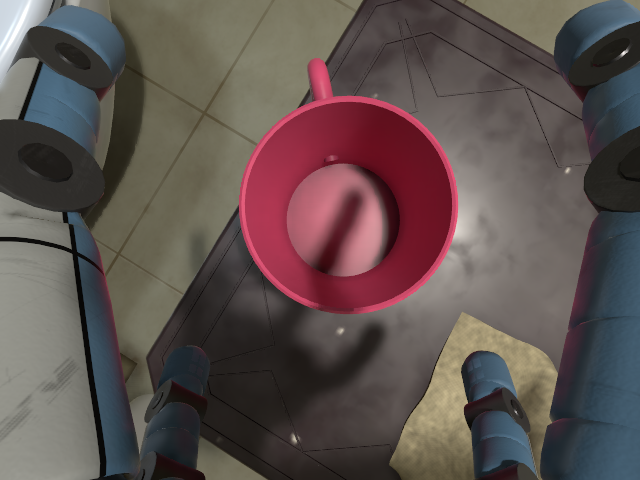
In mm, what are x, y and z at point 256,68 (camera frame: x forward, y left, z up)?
(755, 116, 312)

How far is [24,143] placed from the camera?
62 mm

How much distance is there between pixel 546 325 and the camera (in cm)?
31.6

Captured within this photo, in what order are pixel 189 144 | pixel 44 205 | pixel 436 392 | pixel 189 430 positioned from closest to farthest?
pixel 44 205 < pixel 189 430 < pixel 436 392 < pixel 189 144

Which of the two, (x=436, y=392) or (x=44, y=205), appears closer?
(x=44, y=205)

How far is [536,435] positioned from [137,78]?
805 millimetres

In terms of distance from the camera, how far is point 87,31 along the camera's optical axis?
91mm

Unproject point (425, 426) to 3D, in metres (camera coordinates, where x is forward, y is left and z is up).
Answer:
(0.310, -0.079, -0.139)

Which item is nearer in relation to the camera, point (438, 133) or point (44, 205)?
point (44, 205)

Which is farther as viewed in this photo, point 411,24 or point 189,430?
point 411,24

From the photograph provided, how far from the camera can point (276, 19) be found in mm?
756

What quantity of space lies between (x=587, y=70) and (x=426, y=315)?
256 millimetres

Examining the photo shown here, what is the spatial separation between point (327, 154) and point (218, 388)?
198mm

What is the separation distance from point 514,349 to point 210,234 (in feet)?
1.86

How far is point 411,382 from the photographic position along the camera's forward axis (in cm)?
31.9

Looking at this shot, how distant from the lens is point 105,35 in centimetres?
9.5

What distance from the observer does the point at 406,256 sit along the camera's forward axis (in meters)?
0.26

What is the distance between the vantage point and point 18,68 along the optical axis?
0.240 feet

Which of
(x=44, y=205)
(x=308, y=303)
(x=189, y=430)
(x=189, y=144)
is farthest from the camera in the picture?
(x=189, y=144)

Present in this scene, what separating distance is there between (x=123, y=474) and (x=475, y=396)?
0.442ft

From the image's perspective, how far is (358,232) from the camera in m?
0.32

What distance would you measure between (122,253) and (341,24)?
575mm

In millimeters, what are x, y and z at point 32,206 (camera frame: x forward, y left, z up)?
(57, 40, 5)
